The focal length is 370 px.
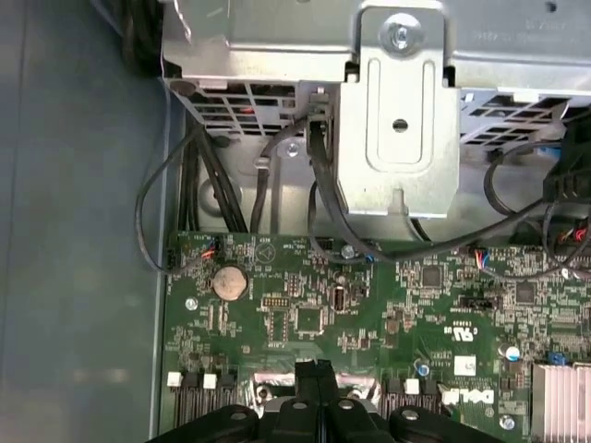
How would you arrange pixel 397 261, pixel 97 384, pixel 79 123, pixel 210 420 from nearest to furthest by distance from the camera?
pixel 210 420, pixel 79 123, pixel 97 384, pixel 397 261

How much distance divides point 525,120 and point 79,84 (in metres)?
0.201

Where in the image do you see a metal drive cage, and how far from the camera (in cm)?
(397, 121), 14.7 cm

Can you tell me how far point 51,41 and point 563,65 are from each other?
7.42 inches

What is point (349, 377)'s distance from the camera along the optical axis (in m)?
0.222

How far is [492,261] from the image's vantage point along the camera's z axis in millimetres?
224

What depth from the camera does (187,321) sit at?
0.735 ft

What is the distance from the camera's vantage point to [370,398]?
220 millimetres

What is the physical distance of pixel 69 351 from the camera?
0.130 meters

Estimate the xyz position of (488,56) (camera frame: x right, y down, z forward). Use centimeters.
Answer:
(7.9, -6.8, 14.6)

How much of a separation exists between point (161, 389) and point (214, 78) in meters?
0.183

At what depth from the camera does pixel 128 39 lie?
150 mm

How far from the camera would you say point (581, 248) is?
0.212m

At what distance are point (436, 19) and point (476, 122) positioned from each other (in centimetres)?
6.4

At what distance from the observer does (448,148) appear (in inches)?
5.68

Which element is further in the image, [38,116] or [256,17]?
[256,17]

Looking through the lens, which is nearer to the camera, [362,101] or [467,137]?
[362,101]

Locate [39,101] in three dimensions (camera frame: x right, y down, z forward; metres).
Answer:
(-0.076, -0.037, 0.108)
